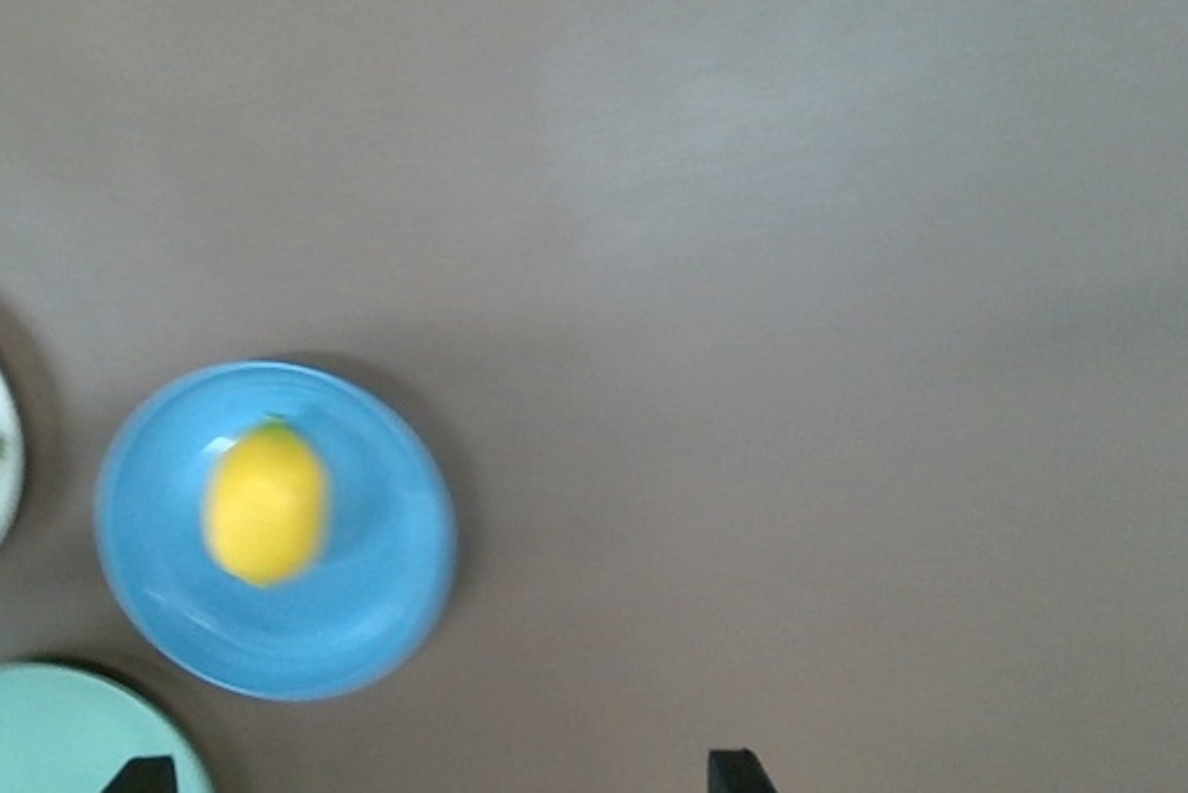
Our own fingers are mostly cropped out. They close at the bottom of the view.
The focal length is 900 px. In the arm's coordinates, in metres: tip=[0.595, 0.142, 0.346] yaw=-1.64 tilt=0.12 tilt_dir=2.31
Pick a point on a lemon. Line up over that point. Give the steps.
Lemon: at (263, 515)
Going straight down, the gripper lands at: (531, 419)
Gap right in the image ≈ -0.136 m
Gap up in the image ≈ -0.038 m
Image right, in the arm's axes = (cos(yaw), sin(yaw)) = (cos(-1.64), sin(-1.64)) = (-0.069, -0.998)
Image up, in the arm's axes = (-sin(yaw), cos(yaw)) = (0.998, -0.069)
Move = gap right · image right + gap up · image up = -0.136 · (-0.069, -0.998) + (-0.038) · (0.998, -0.069) = (-0.029, 0.138) m
Goal = tip + move = (0.595, 0.142) + (-0.029, 0.138) = (0.566, 0.280) m
Distance to move = √((-0.029)² + 0.138²) = 0.141 m
Already lined up (within 0.02 m)? 0.141 ≥ 0.02, so no
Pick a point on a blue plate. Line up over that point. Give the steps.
Blue plate: at (321, 633)
Going straight down, the gripper lands at: (531, 419)
Gap right in the image ≈ -0.125 m
Gap up in the image ≈ -0.126 m
Image right, in the arm's axes = (cos(yaw), sin(yaw)) = (cos(-1.64), sin(-1.64)) = (-0.069, -0.998)
Image up, in the arm's axes = (-sin(yaw), cos(yaw)) = (0.998, -0.069)
Move = gap right · image right + gap up · image up = -0.125 · (-0.069, -0.998) + (-0.126) · (0.998, -0.069) = (-0.117, 0.133) m
Goal = tip + move = (0.595, 0.142) + (-0.117, 0.133) = (0.478, 0.275) m
Distance to move = √((-0.117)² + 0.133²) = 0.177 m
Already lined up (within 0.02 m)? 0.177 ≥ 0.02, so no
